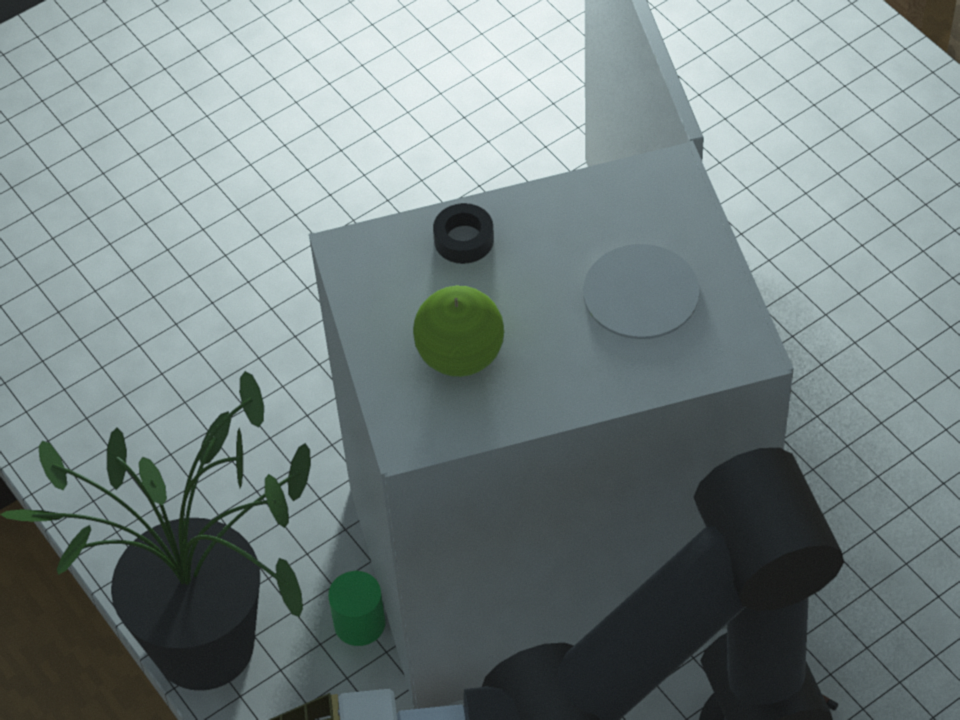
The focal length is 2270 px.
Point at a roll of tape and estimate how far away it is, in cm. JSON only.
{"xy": [466, 247], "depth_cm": 200.1}
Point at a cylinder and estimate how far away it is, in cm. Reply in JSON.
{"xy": [357, 608], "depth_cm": 224.2}
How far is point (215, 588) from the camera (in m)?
2.182
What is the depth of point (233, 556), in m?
2.201
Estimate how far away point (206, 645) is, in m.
2.152
